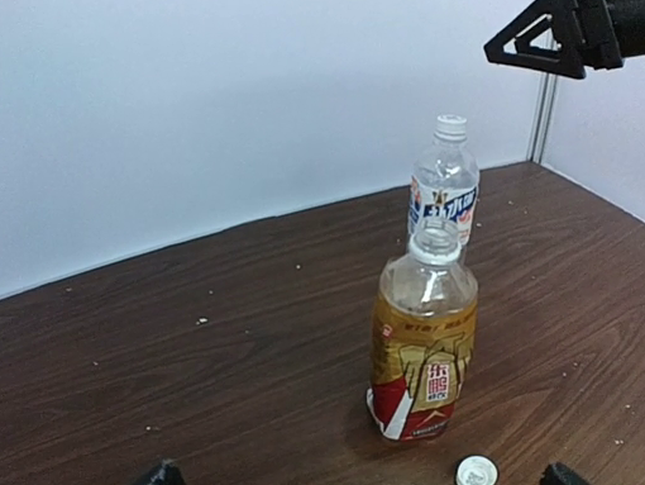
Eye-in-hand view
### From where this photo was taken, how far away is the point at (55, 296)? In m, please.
0.480 m

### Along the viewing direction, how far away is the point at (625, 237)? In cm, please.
57.9 cm

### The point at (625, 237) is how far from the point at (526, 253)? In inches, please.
8.8 in

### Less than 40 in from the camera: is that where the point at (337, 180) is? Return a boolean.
True

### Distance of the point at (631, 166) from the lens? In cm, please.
66.1 cm

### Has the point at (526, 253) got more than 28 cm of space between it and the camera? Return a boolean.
True

